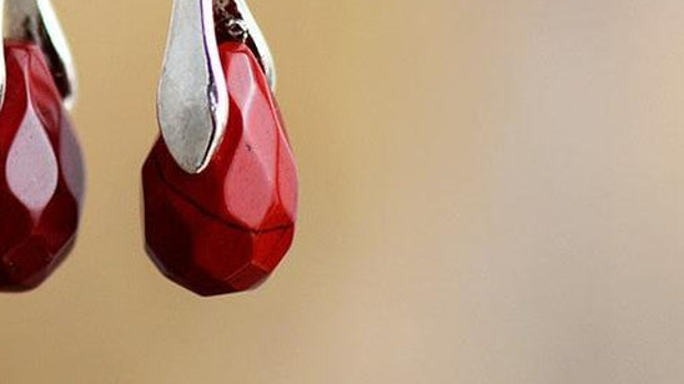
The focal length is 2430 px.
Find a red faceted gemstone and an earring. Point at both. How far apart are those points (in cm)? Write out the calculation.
Red faceted gemstone: at (227, 192), depth: about 13.1 cm
Earring: at (4, 64), depth: about 13.5 cm
Offset across the image: about 1.4 cm
Depth offset = 13.5 - 13.1 = 0.4 cm
Straight-line distance = sqrt(offset across the image^2 + depth offset^2) = sqrt(1.4^2 + 0.4^2) = 1.5 cm
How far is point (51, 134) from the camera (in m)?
0.14
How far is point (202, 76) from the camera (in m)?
0.13
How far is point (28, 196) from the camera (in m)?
0.14
